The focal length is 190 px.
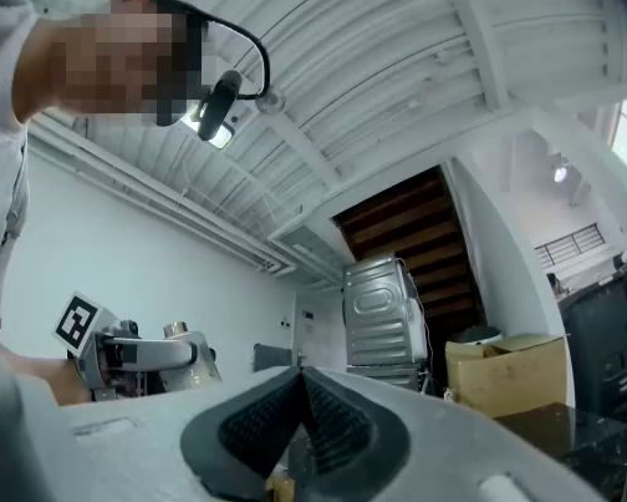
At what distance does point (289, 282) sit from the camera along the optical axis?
3300mm

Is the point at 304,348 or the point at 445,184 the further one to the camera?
the point at 304,348

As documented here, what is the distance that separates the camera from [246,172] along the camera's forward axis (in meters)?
1.681

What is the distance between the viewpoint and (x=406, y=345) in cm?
105.8

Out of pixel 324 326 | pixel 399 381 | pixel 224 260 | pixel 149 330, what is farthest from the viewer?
pixel 324 326

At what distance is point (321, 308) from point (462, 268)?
2609 millimetres

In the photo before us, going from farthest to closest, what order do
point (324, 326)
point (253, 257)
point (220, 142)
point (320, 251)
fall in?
point (324, 326), point (320, 251), point (253, 257), point (220, 142)

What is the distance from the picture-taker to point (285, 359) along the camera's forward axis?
2343mm

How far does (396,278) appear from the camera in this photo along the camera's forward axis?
4.376ft

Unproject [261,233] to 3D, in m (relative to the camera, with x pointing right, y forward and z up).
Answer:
(-0.728, 2.600, 0.254)

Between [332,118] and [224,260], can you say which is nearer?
[332,118]

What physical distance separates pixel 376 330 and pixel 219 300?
1900 mm

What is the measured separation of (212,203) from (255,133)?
110.8 centimetres

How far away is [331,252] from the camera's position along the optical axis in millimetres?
3105

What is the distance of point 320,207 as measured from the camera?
6.553ft

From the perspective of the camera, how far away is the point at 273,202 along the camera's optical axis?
7.356 ft

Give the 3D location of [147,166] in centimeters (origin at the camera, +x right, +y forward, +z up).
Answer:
(-189.5, 165.5, 103.7)

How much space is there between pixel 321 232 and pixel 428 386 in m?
1.897

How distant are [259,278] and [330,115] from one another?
91.28 inches

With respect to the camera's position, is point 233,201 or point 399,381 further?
point 233,201

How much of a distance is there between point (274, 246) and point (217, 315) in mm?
1240

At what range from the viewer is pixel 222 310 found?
2.136 meters

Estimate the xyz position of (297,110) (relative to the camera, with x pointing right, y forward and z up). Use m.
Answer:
(-0.119, 1.421, 1.202)
